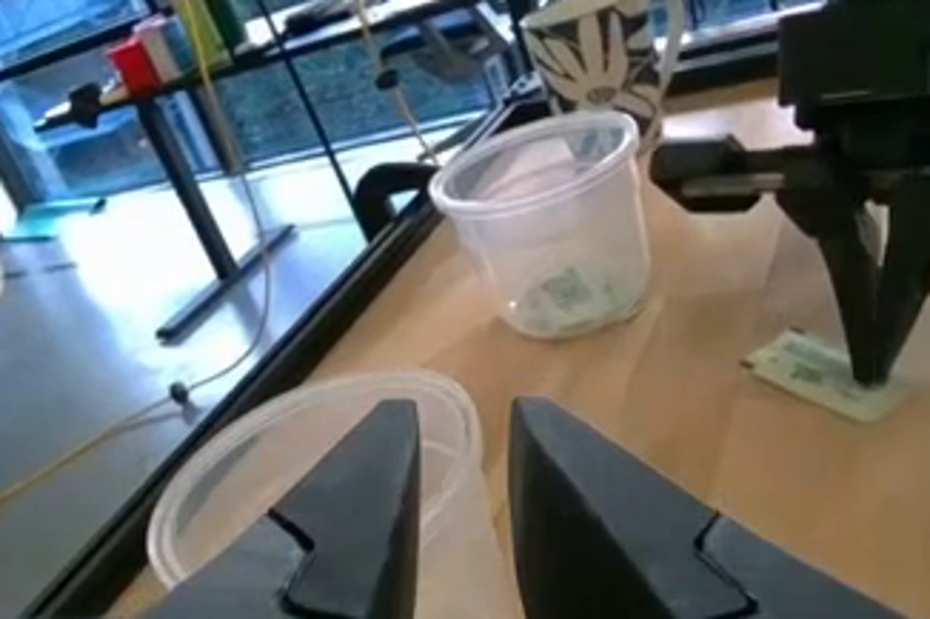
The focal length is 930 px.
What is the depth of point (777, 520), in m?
0.306
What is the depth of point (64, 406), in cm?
291.0
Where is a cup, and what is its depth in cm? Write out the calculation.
Position in the image: (606, 64)
Edges: (522, 27), (673, 70)
Size in pixels = √((673 − 522)² + (70 − 27)²) = 157 px
True size ≈ 10.9 cm
Distance from the camera = focal length × true size ÷ size in pixels = 930 × 10.9 ÷ 157 = 64.6 cm
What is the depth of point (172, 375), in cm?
283.2
